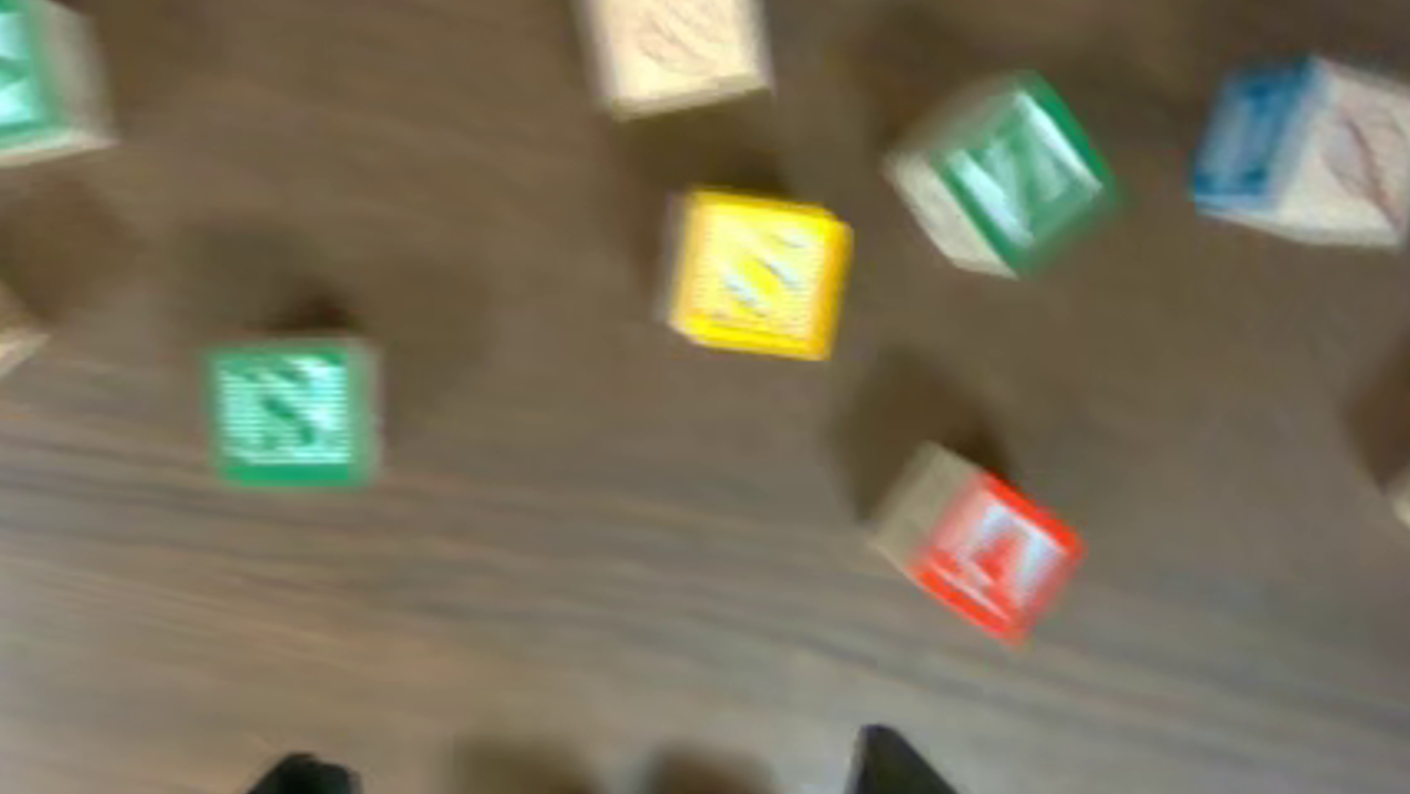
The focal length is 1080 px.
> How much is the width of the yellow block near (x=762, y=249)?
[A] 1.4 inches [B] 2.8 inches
[A]
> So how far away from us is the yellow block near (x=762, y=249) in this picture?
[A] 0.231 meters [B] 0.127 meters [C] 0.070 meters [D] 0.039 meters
[A]
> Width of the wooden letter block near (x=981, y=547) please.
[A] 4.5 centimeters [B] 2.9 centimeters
[B]
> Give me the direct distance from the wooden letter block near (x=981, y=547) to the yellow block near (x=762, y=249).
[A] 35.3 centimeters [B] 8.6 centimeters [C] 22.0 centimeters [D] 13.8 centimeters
[B]
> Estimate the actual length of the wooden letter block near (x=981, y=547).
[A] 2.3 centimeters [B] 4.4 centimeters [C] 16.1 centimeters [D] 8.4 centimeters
[B]
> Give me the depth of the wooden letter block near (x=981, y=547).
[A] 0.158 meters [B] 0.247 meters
[B]
